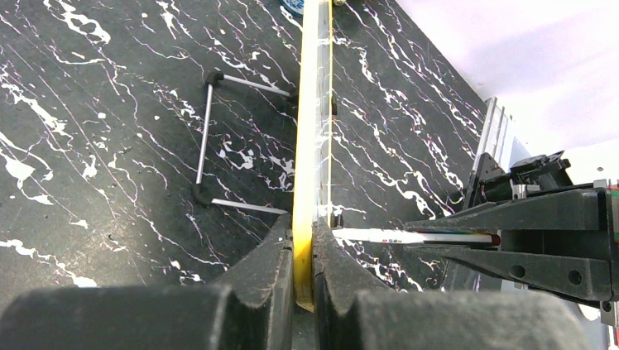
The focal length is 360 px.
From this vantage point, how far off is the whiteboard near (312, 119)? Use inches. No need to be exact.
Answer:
5 in.
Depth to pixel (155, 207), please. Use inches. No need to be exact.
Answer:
13 in.
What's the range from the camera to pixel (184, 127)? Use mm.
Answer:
371 mm.
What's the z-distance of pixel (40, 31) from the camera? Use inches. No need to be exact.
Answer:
13 in.
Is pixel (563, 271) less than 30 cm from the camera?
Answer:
Yep.
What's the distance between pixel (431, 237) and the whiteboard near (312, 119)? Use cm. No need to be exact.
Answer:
18 cm.
